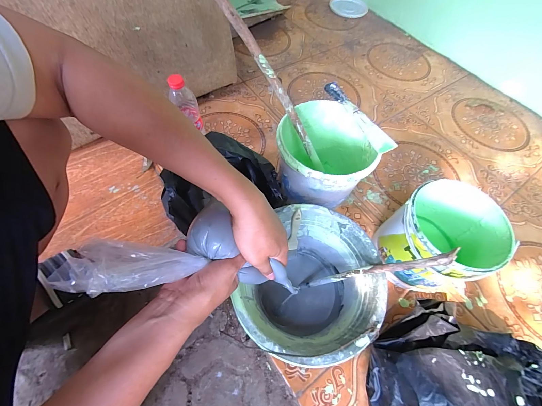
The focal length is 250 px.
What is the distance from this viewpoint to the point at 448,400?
1.133 feet

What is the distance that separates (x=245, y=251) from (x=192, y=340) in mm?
333

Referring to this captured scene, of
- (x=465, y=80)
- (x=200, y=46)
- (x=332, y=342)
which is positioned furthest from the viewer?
(x=465, y=80)

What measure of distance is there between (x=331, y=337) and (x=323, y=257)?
7.02 inches

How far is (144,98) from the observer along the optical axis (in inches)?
10.15

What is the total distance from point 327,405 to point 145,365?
0.376 metres

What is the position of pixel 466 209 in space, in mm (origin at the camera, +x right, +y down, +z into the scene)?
(389, 13, 506)

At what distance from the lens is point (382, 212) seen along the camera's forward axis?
657 mm

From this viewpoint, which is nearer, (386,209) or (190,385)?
(190,385)

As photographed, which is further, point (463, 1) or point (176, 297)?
point (463, 1)

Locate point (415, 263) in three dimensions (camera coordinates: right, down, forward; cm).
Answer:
(21.3, 9.0, 37.6)

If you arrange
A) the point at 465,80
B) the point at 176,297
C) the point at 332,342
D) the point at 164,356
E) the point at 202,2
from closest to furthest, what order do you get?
1. the point at 164,356
2. the point at 176,297
3. the point at 332,342
4. the point at 202,2
5. the point at 465,80

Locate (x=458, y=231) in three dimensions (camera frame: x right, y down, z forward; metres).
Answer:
(0.410, 0.063, 0.555)

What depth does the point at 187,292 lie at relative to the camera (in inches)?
11.15

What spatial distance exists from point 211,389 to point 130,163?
22.61 inches

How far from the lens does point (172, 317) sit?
0.871 feet

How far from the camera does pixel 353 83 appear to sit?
92.2cm

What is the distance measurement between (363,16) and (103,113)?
1.292 metres

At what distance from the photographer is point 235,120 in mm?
789

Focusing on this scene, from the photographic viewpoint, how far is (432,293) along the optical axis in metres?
0.567

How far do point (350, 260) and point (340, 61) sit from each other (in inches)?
32.55

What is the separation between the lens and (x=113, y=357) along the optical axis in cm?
23.9

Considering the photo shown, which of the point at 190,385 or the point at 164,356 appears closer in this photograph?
the point at 164,356
